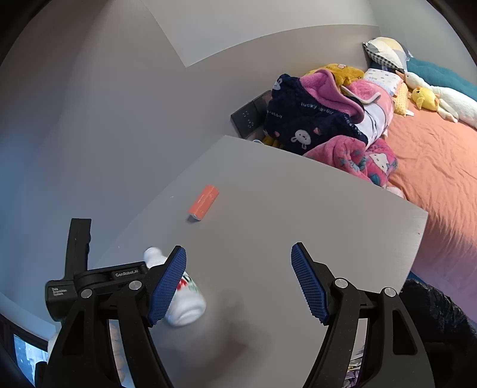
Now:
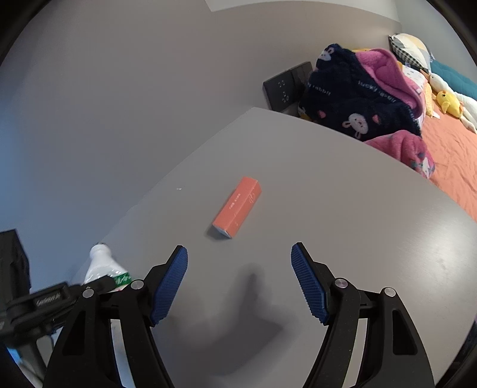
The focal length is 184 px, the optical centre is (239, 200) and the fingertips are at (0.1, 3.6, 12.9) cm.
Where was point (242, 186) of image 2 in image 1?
[205, 190]
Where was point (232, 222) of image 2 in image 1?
[198, 210]
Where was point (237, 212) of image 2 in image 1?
[201, 204]
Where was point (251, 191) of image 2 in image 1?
[210, 192]
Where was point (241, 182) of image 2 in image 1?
[205, 188]
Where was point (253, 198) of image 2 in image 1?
[213, 197]
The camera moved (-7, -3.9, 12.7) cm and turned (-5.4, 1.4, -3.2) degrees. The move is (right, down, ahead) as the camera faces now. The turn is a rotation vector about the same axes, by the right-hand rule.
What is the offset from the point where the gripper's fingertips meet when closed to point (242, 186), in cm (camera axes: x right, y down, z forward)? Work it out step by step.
Match in image 1: (205, 190)
Lens distortion: small
Without the rotation = (205, 190) rotated by (5.4, -1.4, 3.2) degrees = (201, 170)
Shift in x = 201 − 242 = -41 px
Pixels from centre = 201 − 239 = -38 px
Depth = (focal length × move right − pixels from centre × move ahead) / shift = (184 × (-7) − (-38) × 12.7) / (-41) = (-1288 − (-482.6)) / (-41) = -805.4 / (-41) = 19.6 cm
Right of the camera = (x − centre x) × depth / focal length = (242 − 239) × 19.6 / 184 = 0.3 cm
Down from the camera = (y − centre y) × depth / focal length = (186 − 200) × 19.6 / 184 = -1.5 cm
From the fingertips = (right, down, depth) − fingertips = (0.3, -1.5, 19.6) − (0.1, 3.6, 12.9) = (0.2, -5.1, 6.7) cm
If I closed now, would that point be between the fingertips? no
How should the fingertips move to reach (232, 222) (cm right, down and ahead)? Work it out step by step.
Match in image 1: (198, 210)
Lens distortion: small
Without the rotation = (198, 210) rotated by (5.4, -1.4, 3.2) degrees = (193, 190)
Shift in x = 193 − 232 = -39 px
Pixels from centre = 193 − 239 = -46 px
Depth = (focal length × move right − pixels from centre × move ahead) / shift = (184 × (-7) − (-46) × 12.7) / (-39) = (-1288 − (-584.2)) / (-39) = -703.8 / (-39) = 18.0 cm
Right of the camera = (x − centre x) × depth / focal length = (232 − 239) × 18.0 / 184 = -0.7 cm
Down from the camera = (y − centre y) × depth / focal length = (222 − 200) × 18.0 / 184 = 2.2 cm
From the fingertips = (right, down, depth) − fingertips = (-0.7, 2.2, 18.0) − (0.1, 3.6, 12.9) = (-0.8, -1.4, 5.1) cm
If I closed now, would that point be between the fingertips? no
